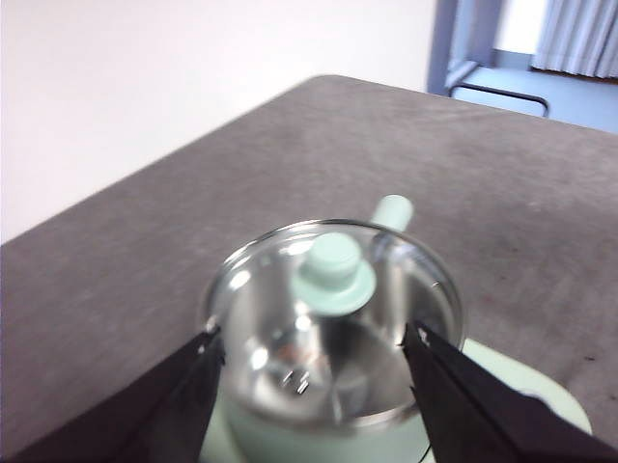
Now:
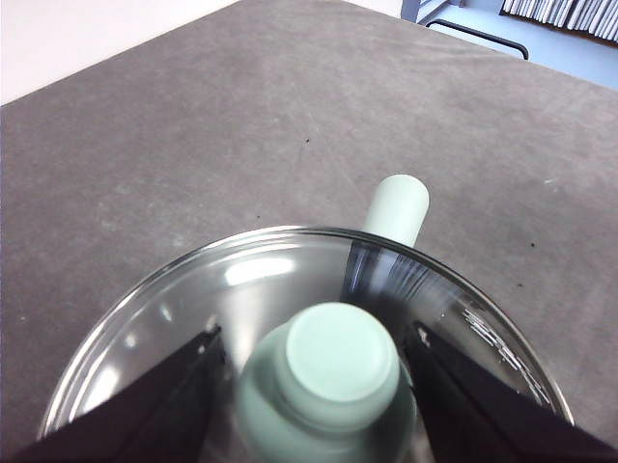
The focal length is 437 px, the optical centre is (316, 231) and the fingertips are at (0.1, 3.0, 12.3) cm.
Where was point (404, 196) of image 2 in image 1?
[394, 208]
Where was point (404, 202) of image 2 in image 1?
[393, 212]
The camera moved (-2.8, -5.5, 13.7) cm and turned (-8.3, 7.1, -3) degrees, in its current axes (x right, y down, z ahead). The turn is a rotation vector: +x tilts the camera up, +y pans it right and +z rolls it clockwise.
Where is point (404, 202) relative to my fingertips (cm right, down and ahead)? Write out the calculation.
In image 1: (393, 212)
Lens distortion: small
With the camera's turn undone = (393, 212) rotated by (8.3, -7.1, 3) degrees = (341, 151)
Parallax in x = 341 − 404 = -63 px
Pixels from centre = 341 − 316 = 25 px
Depth = (focal length × move right − pixels from centre × move ahead) / parallax = (437 × (-2.8) − 25 × 13.7) / (-63) = (-1223.6 − 342.5) / (-63) = -1566.1 / (-63) = 24.9 cm
Right of the camera = (x − centre x) × depth / focal length = (404 − 316) × 24.9 / 437 = 5.0 cm
Down from the camera = (y − centre y) × depth / focal length = (202 − 231) × 24.9 / 437 = -1.7 cm
Offset = (right, down, depth) − fingertips = (5.0, -1.7, 24.9) − (0.1, 3.0, 12.3) = (4.9, -4.7, 12.6) cm
If I closed now, would that point be between the fingertips? no
